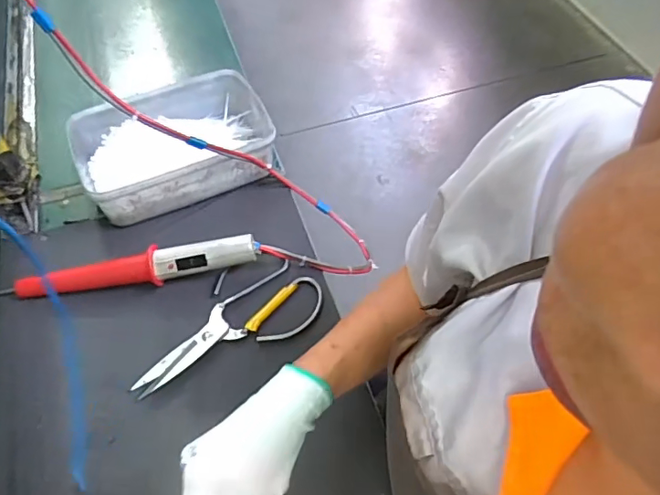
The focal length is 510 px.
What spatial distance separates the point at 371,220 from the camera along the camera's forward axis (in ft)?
5.123

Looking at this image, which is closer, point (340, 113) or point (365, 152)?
point (365, 152)

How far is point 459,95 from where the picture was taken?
6.368 feet

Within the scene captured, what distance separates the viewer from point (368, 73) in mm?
2067

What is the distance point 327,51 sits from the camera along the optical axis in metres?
2.184

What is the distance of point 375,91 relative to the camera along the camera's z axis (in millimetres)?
2009

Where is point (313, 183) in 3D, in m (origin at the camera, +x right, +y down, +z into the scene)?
(-0.054, -0.209, 1.647)

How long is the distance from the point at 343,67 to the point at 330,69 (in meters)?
0.079

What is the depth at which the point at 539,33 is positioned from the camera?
6.806ft

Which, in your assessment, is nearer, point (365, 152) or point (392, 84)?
point (365, 152)

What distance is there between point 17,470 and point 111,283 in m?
0.190

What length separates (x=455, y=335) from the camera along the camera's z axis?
0.944 feet

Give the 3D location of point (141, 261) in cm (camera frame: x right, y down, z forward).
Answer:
(-20.1, 1.5, 54.1)

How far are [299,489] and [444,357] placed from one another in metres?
0.225

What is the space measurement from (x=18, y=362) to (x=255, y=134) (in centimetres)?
38.8

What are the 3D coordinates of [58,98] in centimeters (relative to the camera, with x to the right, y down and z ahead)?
(-42.4, -23.3, 78.8)

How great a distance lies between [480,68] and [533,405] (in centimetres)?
200.3

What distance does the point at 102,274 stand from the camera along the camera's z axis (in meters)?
0.538

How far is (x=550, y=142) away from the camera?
0.803 feet

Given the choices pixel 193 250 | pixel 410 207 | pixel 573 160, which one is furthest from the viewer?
pixel 410 207

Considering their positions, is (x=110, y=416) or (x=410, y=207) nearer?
(x=110, y=416)

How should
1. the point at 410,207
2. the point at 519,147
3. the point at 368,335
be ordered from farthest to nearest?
the point at 410,207 → the point at 368,335 → the point at 519,147

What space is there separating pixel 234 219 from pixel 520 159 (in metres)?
0.441
